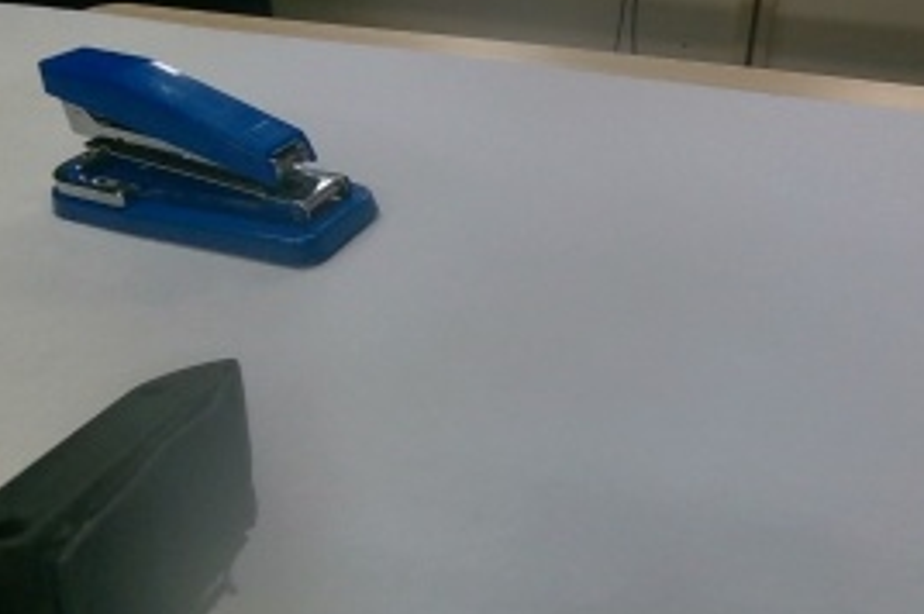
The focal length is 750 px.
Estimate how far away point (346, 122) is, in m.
0.374
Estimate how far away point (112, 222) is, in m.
0.290
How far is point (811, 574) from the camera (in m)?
0.166
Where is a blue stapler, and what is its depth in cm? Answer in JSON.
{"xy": [191, 174], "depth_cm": 28.1}
